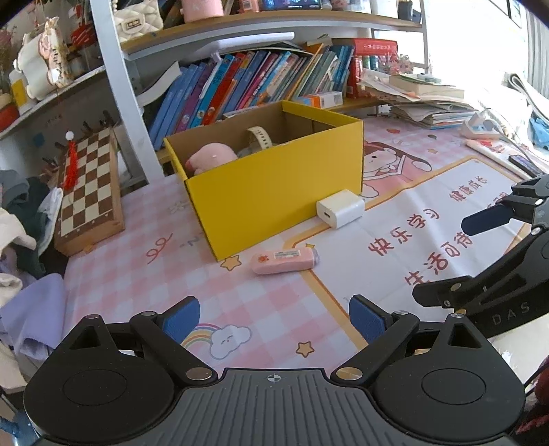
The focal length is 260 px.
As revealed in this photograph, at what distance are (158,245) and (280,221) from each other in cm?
18.6

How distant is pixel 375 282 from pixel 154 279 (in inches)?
10.61

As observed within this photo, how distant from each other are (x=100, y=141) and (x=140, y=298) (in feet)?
1.296

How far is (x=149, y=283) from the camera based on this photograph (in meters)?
0.301

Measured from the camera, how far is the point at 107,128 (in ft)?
1.507

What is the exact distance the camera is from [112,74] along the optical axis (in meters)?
0.356

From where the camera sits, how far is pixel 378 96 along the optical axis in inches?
22.88

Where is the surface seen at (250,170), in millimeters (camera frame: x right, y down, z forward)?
(-26, -70, 262)

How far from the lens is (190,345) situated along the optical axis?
0.758ft

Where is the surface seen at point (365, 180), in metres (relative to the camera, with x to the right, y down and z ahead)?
(0.151, -0.094, 0.404)

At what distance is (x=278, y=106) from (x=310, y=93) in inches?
10.73

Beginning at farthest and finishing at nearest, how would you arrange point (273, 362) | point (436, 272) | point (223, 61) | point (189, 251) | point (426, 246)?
point (223, 61), point (189, 251), point (426, 246), point (436, 272), point (273, 362)

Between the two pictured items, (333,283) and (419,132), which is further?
(419,132)

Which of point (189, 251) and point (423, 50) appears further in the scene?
point (423, 50)

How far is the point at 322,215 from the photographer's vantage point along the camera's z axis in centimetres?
33.6

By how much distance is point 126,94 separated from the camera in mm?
395

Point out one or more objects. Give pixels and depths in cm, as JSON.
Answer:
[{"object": "pink eraser-like stick", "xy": [285, 261], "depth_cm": 27.4}, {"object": "chessboard", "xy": [89, 192], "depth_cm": 38.4}, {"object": "white charger", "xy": [340, 208], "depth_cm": 31.6}, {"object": "yellow cardboard box", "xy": [275, 192], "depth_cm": 29.5}, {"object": "pink plush toy", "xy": [209, 160], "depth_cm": 38.3}, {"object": "cream watch", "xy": [259, 137], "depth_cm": 40.8}]

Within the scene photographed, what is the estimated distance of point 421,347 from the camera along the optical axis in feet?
0.262
